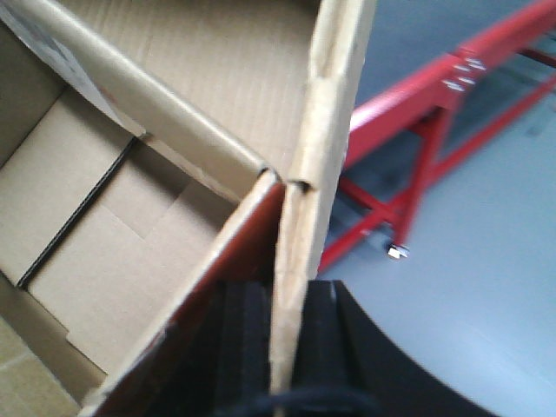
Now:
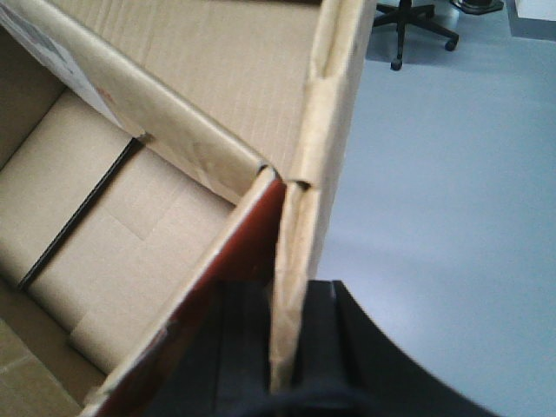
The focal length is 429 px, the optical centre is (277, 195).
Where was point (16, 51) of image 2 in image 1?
[17, 51]
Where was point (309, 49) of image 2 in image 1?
[309, 49]
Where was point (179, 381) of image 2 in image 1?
on the gripper
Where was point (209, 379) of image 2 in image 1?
on the gripper
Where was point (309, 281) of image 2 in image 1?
on the gripper
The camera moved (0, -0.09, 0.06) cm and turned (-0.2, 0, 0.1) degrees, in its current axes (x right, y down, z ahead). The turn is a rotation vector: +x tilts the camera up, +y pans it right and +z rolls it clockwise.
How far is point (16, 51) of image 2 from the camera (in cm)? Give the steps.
In image 1: (17, 51)
Lens distortion: small
Corrected for the turn = (17, 51) rotated by (0.2, 0, -0.1) degrees = (16, 50)
Disparity in y = 50 - 51 = -1 px, too small to triangulate
Depth ~ 29.3 cm
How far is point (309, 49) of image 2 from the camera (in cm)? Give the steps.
In image 1: (309, 49)
Lens distortion: small
Corrected for the turn = (309, 49) rotated by (0.2, 0, -0.1) degrees = (309, 47)
Disparity in y = 47 - 49 = -2 px, too small to triangulate
Depth ~ 28.1 cm
